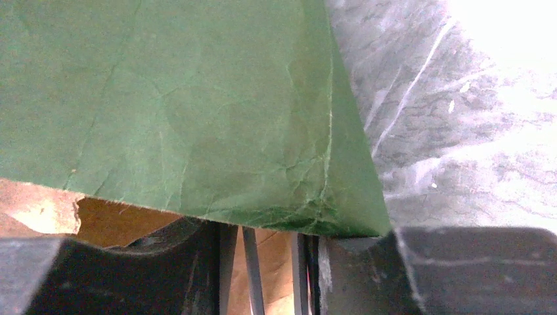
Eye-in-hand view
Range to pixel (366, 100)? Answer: It's about 15.6 centimeters away.
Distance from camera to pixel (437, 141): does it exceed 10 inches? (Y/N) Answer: N
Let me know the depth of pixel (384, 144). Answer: Maybe 14.8 centimeters.
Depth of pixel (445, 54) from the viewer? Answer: Roughly 12.4 centimeters.
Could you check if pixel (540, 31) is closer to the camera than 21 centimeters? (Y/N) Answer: Y
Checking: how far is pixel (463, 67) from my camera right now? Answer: The camera is 11.8 centimeters from pixel (463, 67).
